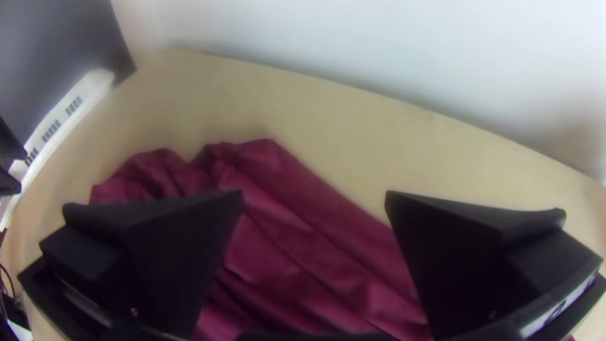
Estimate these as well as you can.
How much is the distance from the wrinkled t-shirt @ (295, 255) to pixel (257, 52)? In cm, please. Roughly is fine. around 48 cm
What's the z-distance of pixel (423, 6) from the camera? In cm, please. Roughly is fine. around 26 cm
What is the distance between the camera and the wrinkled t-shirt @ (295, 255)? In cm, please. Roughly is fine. around 17 cm
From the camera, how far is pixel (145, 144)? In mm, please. around 292 mm
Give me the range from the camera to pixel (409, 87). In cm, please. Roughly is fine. around 38 cm
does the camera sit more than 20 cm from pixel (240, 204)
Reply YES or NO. NO
